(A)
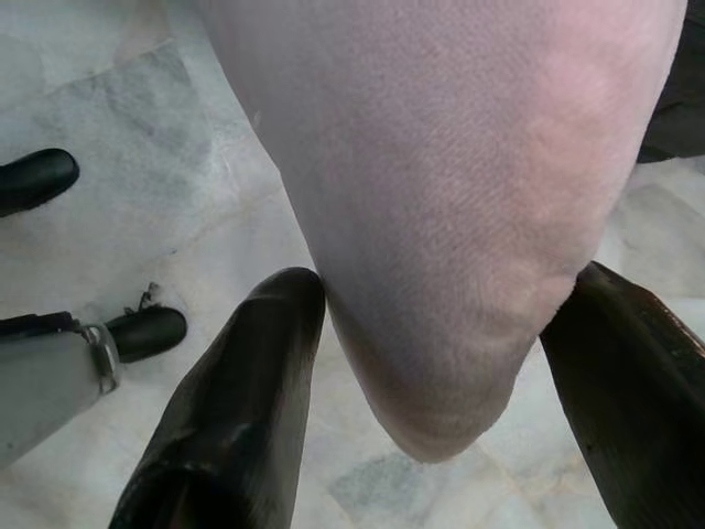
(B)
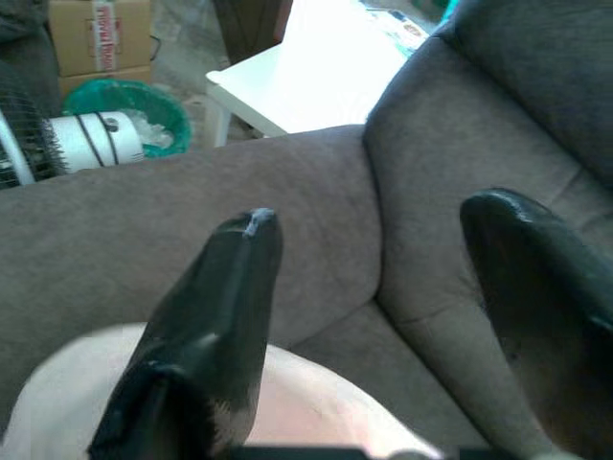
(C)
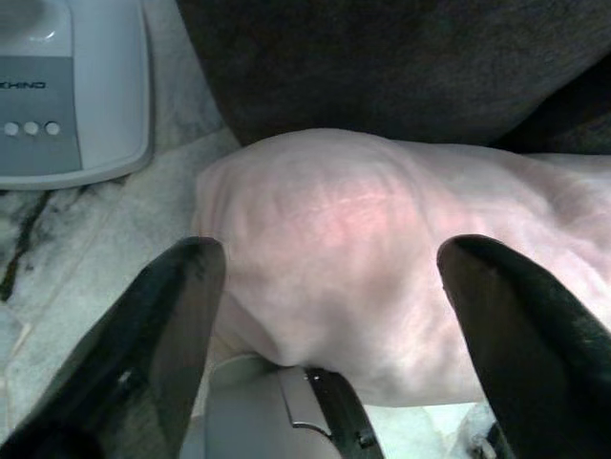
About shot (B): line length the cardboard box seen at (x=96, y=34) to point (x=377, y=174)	0.743 m
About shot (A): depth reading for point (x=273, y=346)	0.064 m
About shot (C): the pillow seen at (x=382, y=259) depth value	0.159 m
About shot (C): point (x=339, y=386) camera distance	0.179 m
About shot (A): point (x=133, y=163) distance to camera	0.637 m
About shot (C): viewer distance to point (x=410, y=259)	0.164 m
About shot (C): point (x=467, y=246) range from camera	0.093 m
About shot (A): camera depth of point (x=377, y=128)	0.061 m
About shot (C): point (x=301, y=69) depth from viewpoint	0.201 m
